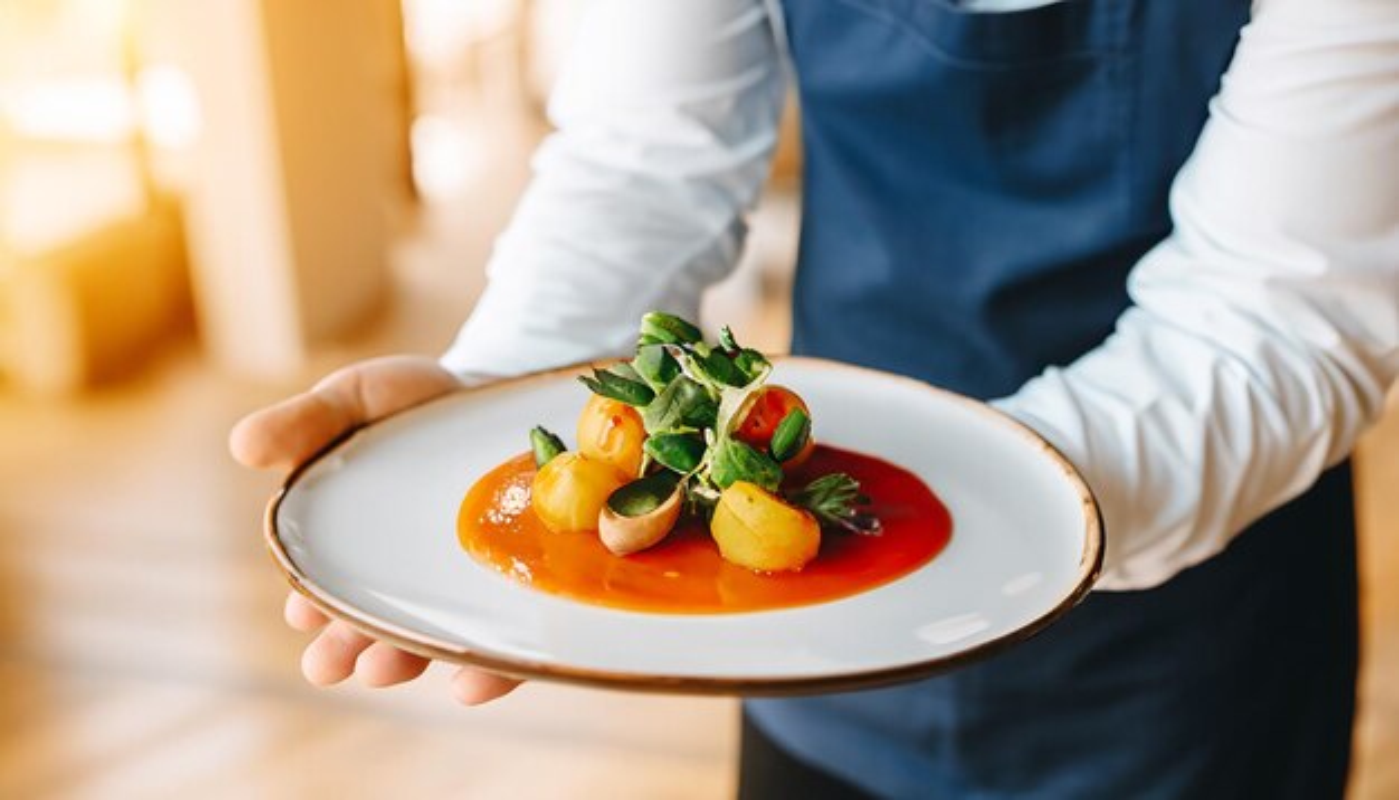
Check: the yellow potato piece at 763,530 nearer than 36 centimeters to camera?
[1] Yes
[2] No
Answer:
[2] No
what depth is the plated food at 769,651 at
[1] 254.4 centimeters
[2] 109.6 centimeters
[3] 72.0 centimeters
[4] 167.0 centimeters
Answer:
[3] 72.0 centimeters
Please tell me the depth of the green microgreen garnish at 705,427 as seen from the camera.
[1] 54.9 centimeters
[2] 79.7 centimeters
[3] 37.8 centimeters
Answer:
[2] 79.7 centimeters
